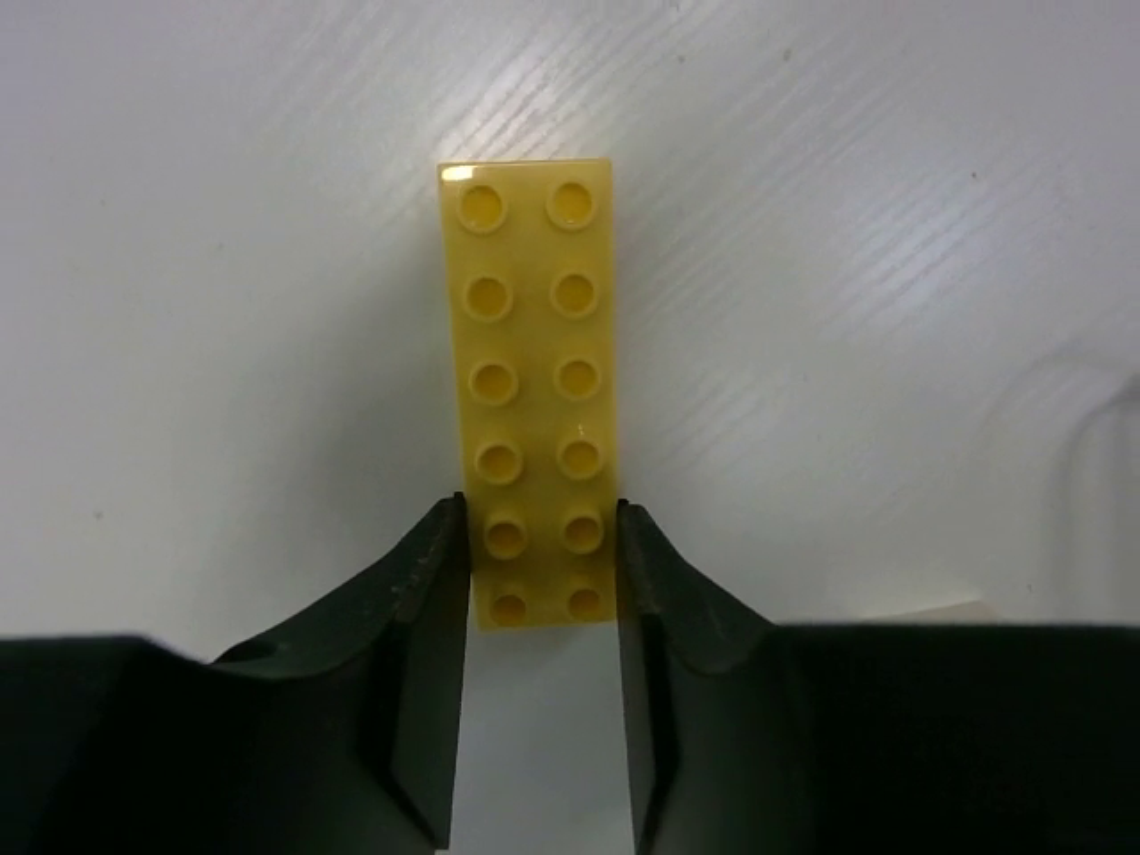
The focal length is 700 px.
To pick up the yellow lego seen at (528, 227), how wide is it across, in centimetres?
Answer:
3.0 centimetres
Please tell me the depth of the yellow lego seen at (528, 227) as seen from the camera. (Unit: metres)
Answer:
It's roughly 0.125 metres from the lens.
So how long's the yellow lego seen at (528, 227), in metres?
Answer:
around 0.091 metres
